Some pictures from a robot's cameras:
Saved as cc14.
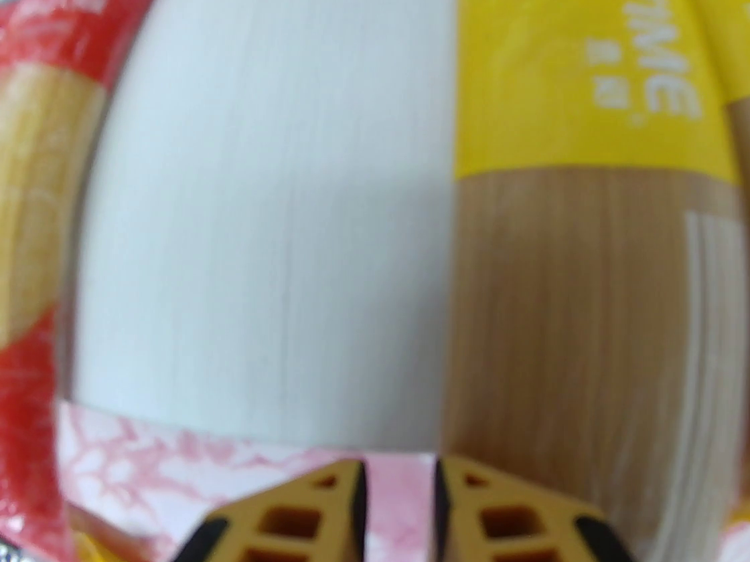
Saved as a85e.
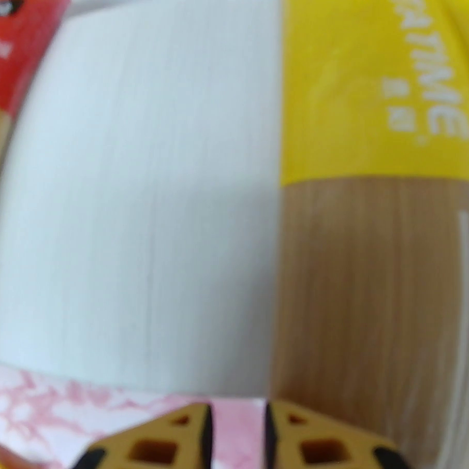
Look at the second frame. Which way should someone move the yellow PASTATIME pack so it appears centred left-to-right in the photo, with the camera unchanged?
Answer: left
